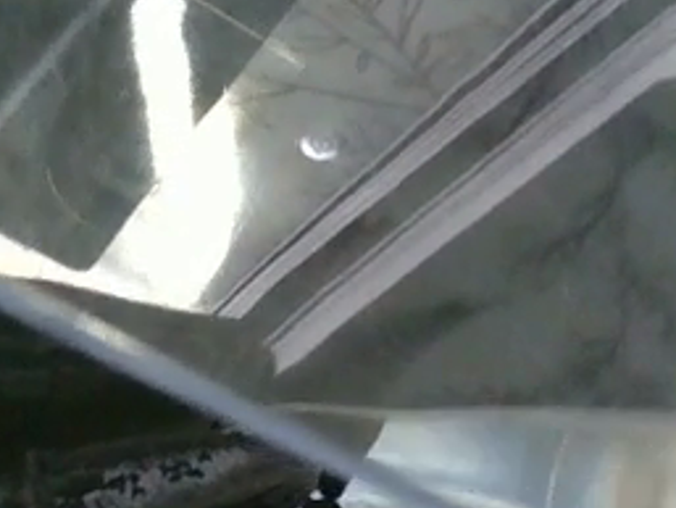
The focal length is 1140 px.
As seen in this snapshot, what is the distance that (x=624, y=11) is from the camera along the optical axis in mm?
104

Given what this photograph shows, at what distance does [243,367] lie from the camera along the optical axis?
116 millimetres

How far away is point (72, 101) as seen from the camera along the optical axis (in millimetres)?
129

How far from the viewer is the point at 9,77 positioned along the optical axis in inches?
5.06

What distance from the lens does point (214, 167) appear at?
13.2 centimetres

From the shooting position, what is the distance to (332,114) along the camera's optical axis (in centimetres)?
12.2

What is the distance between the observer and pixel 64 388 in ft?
0.298

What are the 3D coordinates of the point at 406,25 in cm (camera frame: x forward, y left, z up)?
(11.2, -0.6, 2.1)

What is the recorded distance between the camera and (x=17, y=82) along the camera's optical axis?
129 millimetres

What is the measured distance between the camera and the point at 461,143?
0.384ft
